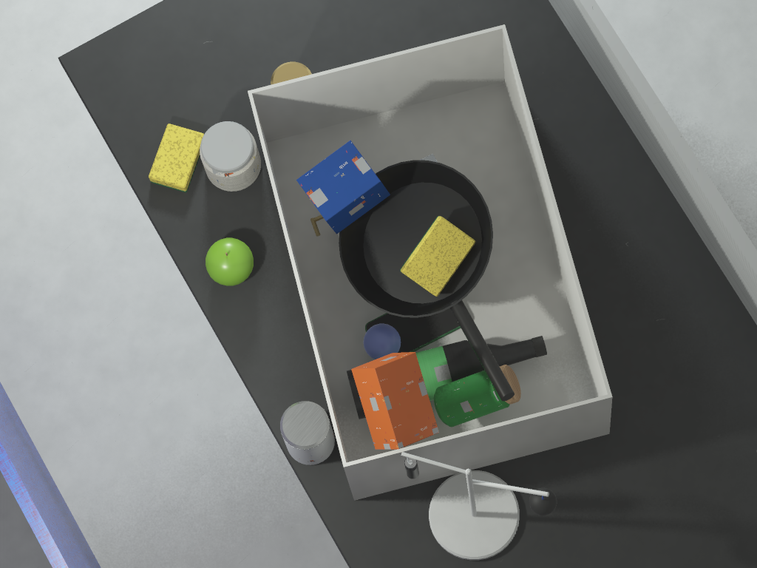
Relative to the camera, the ball at pixel (381, 341) sits at a depth of 4.12 metres.
The estimated distance from the ball at pixel (381, 341) to the can at pixel (307, 433) is 0.18 metres.
The point at (268, 435) has a depth from the camera of 4.89 metres.
The range from the camera to the battery at pixel (412, 468) is 3.89 metres.
When the can at pixel (307, 433) and the point at (111, 168) are compared by camera distance, the farther is the point at (111, 168).
Relative to the camera, the box at pixel (343, 187) sits at a depth of 4.07 metres.
The straight-line distance between the battery at pixel (412, 468) and the box at pixel (343, 187) is 0.46 metres.
